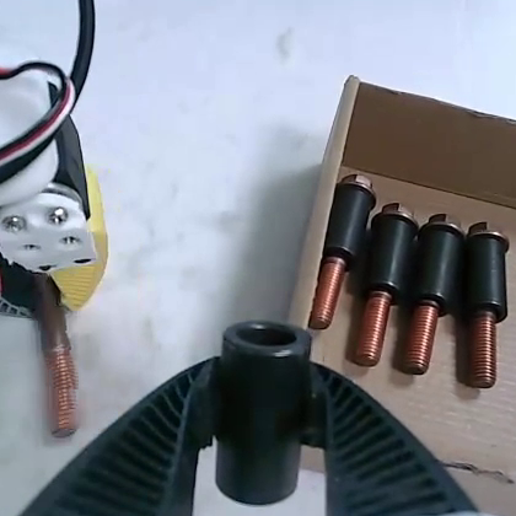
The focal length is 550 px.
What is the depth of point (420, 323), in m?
0.218
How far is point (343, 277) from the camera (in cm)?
22.7
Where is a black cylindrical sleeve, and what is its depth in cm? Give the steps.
Position in the image: (264, 426)
Edges: (262, 504), (265, 322)
Size in pixels = sqrt((265 - 262)^2 + (504 - 322)^2) = 182 px
Physical size: about 4.2 cm
Distance from the camera = focal length * physical size / size in pixels = 550 * 4.2 / 182 = 12.7 cm
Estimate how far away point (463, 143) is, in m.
0.244
